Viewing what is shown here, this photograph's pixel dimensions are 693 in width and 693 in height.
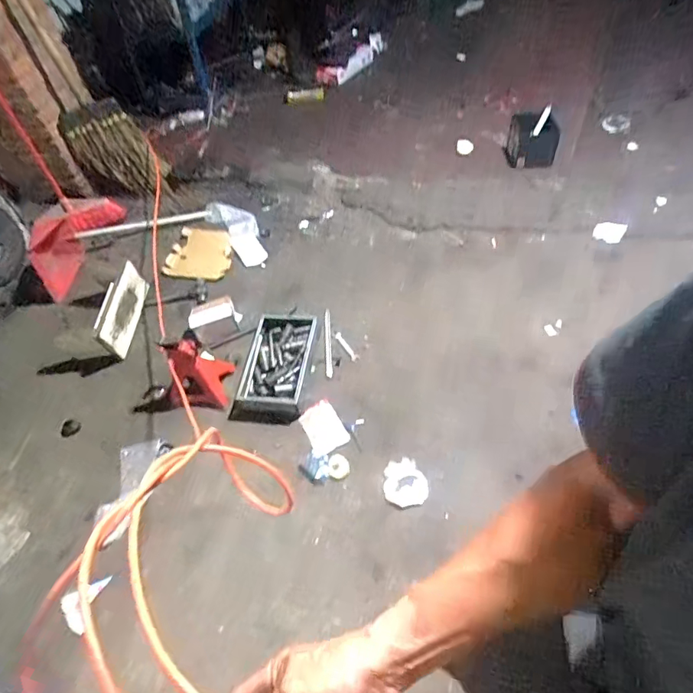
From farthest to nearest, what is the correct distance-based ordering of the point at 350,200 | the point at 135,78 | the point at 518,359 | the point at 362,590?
the point at 135,78 > the point at 350,200 > the point at 518,359 > the point at 362,590

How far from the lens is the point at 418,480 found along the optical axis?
4.642 ft

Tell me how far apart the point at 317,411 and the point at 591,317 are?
2.950 ft

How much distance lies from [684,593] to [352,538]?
1.180 meters

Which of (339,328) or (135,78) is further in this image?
(135,78)

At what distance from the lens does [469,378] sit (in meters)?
1.545

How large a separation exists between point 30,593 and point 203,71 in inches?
88.70

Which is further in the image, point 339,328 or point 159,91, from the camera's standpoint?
point 159,91

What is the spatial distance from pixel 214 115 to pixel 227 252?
95.7 cm

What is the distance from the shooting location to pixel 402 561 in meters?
1.391

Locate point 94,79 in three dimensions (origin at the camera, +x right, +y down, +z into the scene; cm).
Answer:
(-117.5, -124.2, 229.5)

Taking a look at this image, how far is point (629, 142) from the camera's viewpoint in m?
1.719

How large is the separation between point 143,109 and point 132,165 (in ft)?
2.241

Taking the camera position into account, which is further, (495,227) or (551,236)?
(495,227)

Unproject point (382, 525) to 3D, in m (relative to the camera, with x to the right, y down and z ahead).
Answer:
(0.101, 0.505, 1.393)

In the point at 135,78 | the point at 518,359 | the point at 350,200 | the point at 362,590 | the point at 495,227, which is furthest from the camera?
the point at 135,78

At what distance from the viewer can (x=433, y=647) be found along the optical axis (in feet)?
1.152

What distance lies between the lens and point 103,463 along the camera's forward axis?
1.582 m

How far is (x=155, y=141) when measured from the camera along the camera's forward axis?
86.35 inches

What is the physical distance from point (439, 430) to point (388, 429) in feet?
0.514

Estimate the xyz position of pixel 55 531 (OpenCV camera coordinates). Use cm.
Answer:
(-87.2, 55.6, 147.5)

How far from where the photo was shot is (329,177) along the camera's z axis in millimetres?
2029

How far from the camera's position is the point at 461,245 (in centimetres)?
193.6
